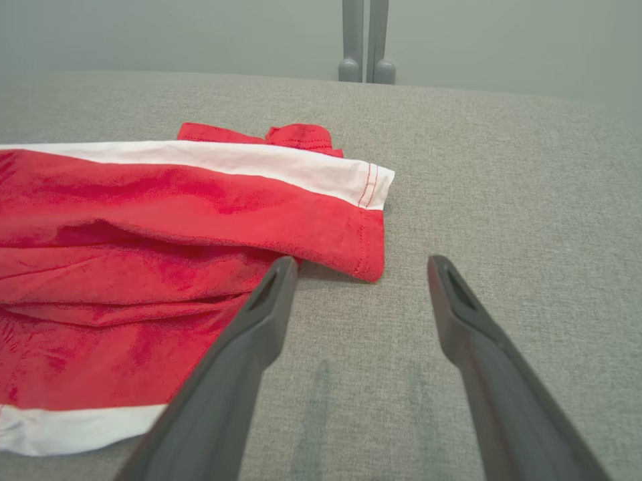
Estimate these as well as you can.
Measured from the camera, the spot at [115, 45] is 68 centimetres away.
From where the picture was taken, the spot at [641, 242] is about 21 centimetres away.
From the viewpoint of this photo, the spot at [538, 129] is 29 centimetres away.
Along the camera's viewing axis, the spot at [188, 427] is 6 centimetres out.
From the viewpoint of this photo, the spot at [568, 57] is 54 centimetres away.
